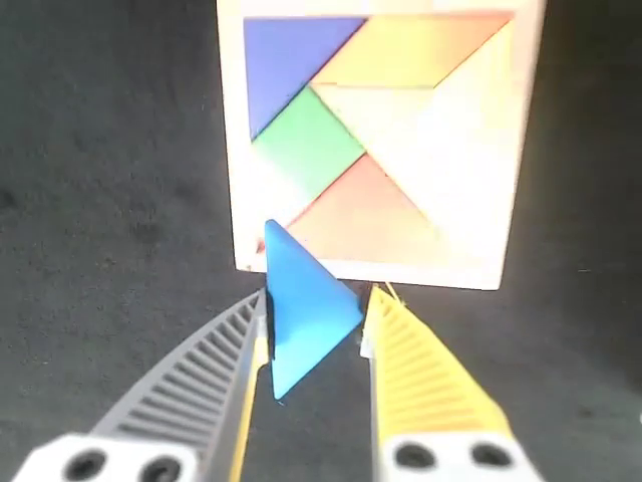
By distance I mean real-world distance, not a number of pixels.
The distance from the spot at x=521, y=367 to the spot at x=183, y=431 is 192 millimeters.
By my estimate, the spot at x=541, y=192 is 195 millimeters from the camera.
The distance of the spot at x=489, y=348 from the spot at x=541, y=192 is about 81 millimeters.
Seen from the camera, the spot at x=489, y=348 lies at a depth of 225 millimeters.
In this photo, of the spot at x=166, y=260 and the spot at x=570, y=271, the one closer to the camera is the spot at x=570, y=271.
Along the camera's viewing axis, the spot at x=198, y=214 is 235 millimeters out.
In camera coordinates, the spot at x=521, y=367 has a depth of 224 millimeters.
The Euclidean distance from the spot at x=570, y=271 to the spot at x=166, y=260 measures 201 millimeters.
